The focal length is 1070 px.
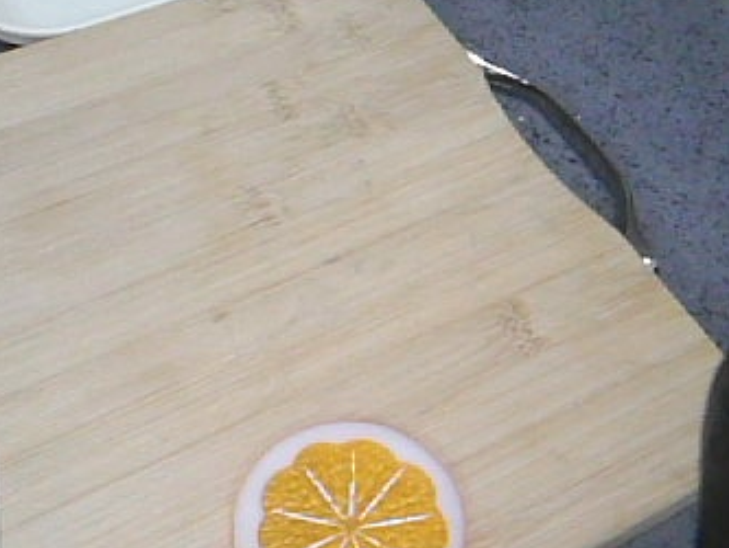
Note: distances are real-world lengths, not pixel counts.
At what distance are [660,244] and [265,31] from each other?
0.157 metres

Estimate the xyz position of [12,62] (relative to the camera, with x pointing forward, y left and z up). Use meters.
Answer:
(0.368, 0.121, 0.073)

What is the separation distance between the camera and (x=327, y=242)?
330 millimetres

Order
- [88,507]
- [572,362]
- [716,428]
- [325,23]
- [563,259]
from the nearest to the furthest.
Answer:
1. [716,428]
2. [88,507]
3. [572,362]
4. [563,259]
5. [325,23]

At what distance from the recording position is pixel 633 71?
400mm

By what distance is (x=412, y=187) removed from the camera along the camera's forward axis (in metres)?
0.344

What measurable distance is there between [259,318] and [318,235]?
35 mm

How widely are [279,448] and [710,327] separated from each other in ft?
0.465

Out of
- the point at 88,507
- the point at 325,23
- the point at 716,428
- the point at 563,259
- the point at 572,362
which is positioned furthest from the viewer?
the point at 325,23

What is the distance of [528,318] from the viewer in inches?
12.43

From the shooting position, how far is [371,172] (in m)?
0.347

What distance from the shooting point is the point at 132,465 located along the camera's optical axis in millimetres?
285

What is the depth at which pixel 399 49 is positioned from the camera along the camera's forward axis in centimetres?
38.2

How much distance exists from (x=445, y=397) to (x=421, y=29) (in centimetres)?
15.2

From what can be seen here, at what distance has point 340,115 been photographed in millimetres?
361

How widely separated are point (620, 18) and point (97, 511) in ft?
0.889

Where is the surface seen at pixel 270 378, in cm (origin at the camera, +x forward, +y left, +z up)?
(30.1, 2.6, -2.9)

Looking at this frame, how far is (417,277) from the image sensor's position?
0.323 meters

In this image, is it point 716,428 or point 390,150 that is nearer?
point 716,428

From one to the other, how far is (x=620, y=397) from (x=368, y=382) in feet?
0.232

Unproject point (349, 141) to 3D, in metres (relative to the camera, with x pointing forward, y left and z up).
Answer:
(0.355, 0.005, 0.044)

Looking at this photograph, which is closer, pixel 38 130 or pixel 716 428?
pixel 716 428
